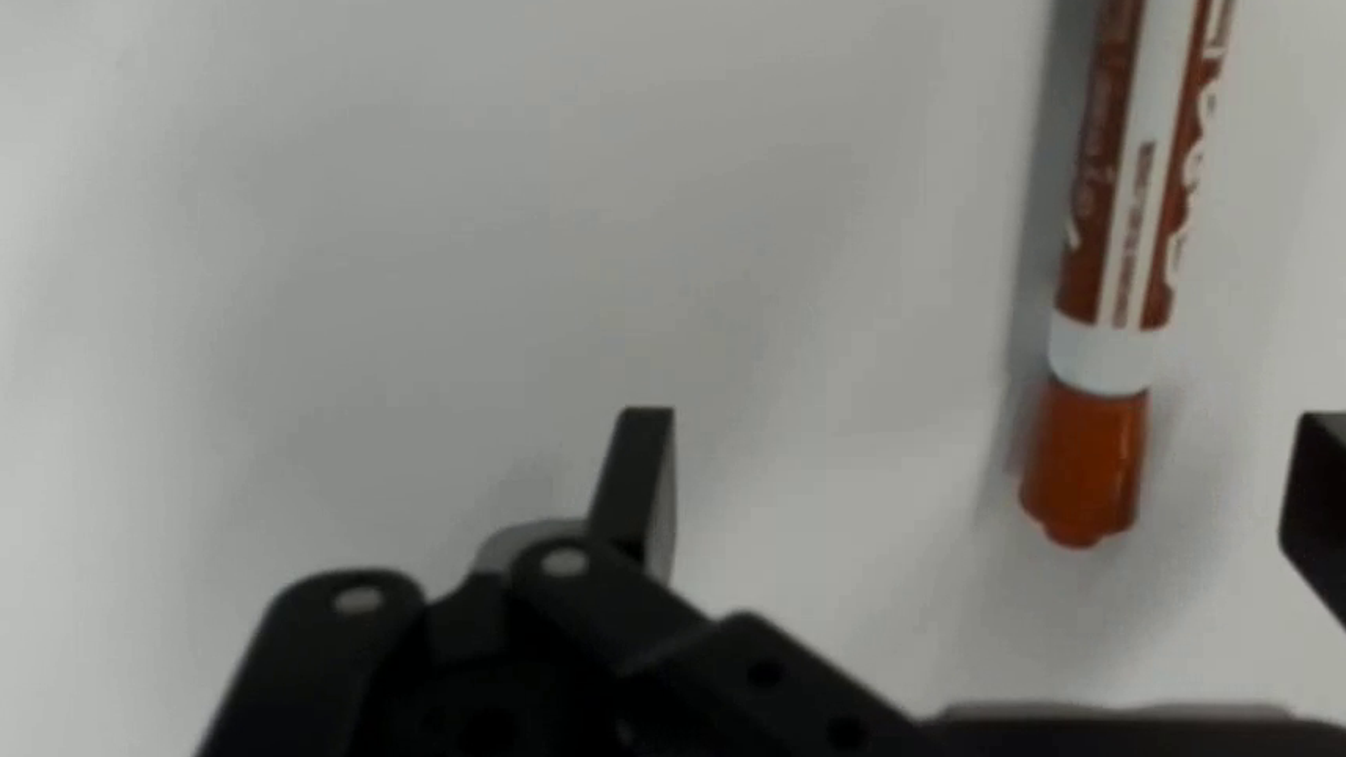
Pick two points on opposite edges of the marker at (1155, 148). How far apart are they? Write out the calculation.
Physical span ≈ 1.7 cm
Endpoints: (1077, 137), (1202, 155)
Span in pixels = √((1202 - 1077)² + (155 - 137)²) = 126 px
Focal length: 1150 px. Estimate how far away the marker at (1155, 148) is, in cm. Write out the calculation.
Distance from the camera = focal length × physical span / span in pixels = 1150 × 1.7 / 126 = 15.5 cm
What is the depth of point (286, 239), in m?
0.186
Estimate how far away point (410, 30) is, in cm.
17.3
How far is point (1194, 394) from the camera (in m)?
0.183
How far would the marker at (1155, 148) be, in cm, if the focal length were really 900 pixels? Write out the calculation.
Distance from the camera = focal length × physical span / span in pixels = 900 × 1.7 / 126 = 12.1 cm
